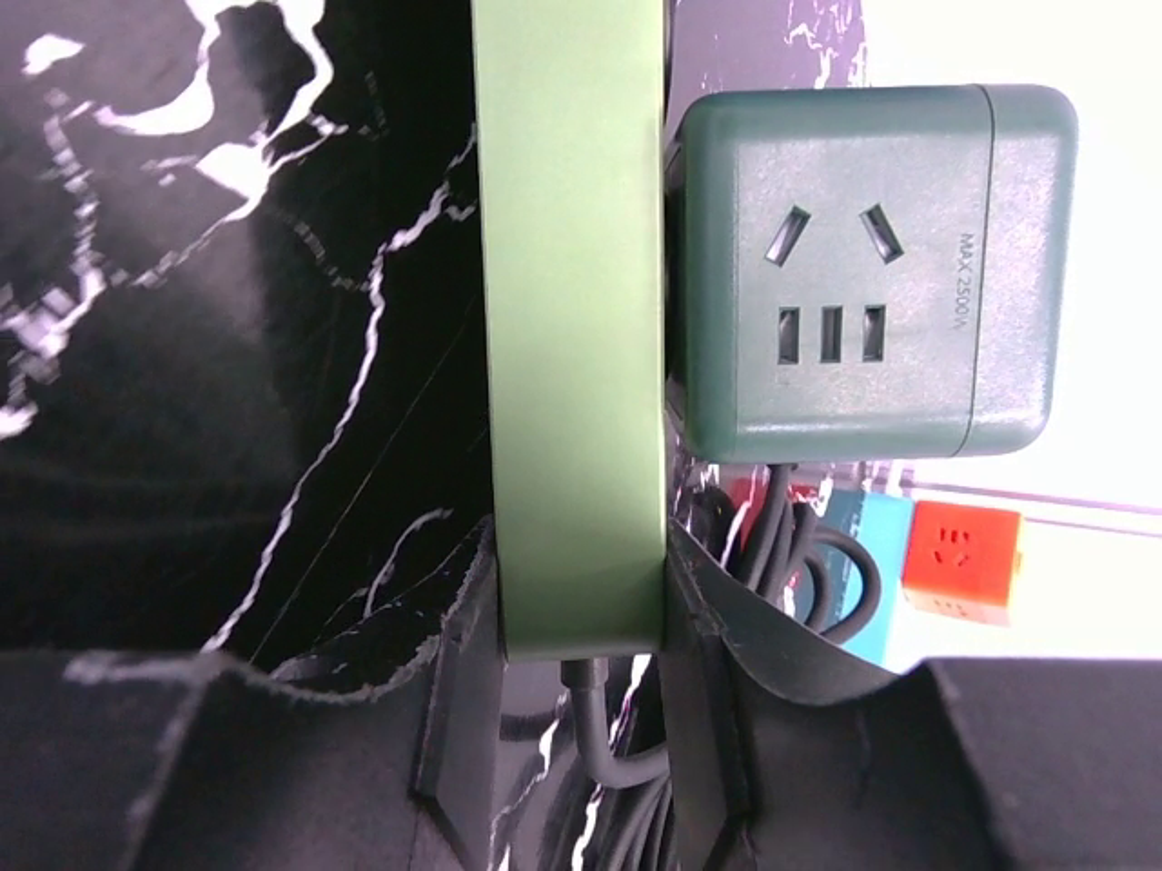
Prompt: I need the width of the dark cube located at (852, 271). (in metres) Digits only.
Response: 0.059

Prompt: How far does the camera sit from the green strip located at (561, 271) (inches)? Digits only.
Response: 4.3

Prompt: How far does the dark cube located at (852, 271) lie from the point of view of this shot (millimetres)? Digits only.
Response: 105

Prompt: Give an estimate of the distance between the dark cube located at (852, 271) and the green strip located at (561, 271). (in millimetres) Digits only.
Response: 44

